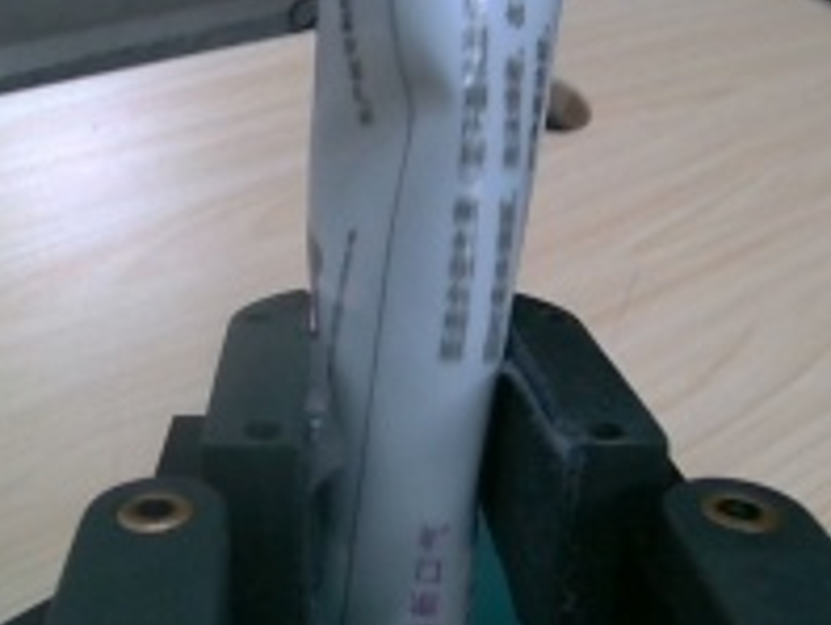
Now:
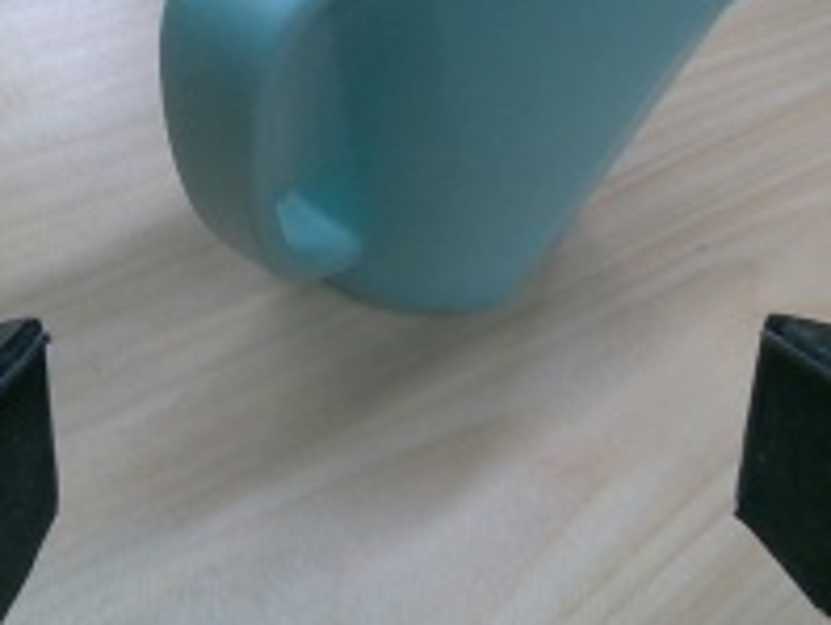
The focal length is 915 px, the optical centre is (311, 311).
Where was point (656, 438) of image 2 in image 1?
out of view
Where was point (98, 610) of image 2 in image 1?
out of view
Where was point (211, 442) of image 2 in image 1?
out of view
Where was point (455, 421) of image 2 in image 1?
out of view
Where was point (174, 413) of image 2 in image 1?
out of view
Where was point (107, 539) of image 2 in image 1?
out of view
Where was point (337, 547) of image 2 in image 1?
out of view
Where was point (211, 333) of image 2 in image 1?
out of view
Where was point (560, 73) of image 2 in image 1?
out of view
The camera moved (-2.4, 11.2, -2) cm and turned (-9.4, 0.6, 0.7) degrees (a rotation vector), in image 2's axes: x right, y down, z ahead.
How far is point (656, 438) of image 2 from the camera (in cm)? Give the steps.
In image 1: out of view, so can't triangulate
Depth by eye ≈ 18.1 cm
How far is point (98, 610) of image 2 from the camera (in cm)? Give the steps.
In image 1: out of view, so can't triangulate
Depth by eye ≈ 14.7 cm
